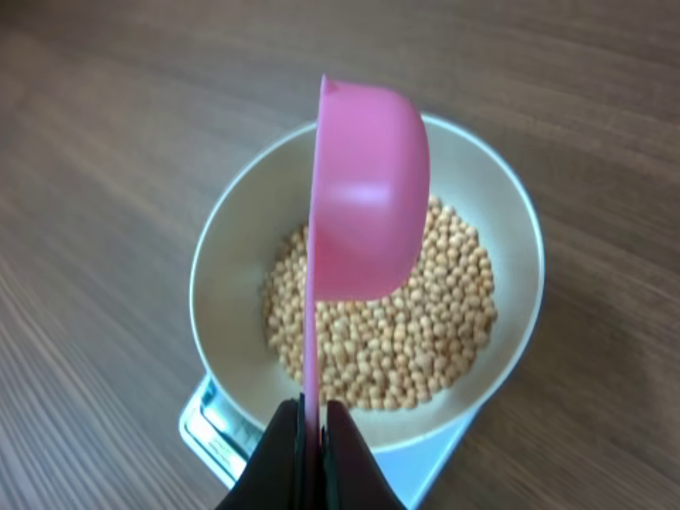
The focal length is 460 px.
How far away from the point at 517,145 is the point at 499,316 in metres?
0.148

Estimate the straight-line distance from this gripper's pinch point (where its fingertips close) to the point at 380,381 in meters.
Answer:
0.149

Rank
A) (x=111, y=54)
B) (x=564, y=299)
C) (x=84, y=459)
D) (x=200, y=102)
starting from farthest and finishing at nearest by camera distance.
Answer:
(x=111, y=54) > (x=200, y=102) > (x=84, y=459) > (x=564, y=299)

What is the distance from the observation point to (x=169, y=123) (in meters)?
0.442

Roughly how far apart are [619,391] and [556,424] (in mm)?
37

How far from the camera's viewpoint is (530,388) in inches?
10.44

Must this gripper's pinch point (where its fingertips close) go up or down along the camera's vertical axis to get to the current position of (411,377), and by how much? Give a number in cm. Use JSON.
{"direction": "down", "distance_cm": 2.8}

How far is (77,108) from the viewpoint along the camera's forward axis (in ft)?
1.638

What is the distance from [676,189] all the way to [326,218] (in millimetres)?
277

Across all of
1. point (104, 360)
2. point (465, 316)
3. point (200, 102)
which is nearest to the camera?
point (465, 316)

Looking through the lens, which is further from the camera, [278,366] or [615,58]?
[615,58]

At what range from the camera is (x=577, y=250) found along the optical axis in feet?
0.941

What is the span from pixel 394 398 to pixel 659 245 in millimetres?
180

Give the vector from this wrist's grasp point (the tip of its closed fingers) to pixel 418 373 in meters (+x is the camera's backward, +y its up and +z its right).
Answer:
(-0.143, -0.026, 0.046)

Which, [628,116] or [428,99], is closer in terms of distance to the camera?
[628,116]

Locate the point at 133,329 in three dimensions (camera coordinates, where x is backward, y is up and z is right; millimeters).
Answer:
(-362, -60, -167)

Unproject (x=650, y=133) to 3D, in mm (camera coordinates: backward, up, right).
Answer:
(-300, 77, 197)

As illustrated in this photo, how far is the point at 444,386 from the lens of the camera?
23.2 centimetres

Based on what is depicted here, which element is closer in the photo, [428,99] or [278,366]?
[278,366]

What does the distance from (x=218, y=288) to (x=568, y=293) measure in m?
0.204

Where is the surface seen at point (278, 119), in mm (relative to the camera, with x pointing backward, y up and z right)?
(-400, 118, -54)

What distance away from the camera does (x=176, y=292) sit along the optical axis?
0.363 metres

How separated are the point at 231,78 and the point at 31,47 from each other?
350 mm

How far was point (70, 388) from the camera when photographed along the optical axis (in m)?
0.359

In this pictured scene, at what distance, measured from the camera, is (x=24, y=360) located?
38.4 cm

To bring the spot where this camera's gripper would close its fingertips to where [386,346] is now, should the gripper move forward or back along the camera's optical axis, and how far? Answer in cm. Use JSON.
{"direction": "forward", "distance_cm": 14.7}

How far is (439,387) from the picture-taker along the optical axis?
23.4 centimetres
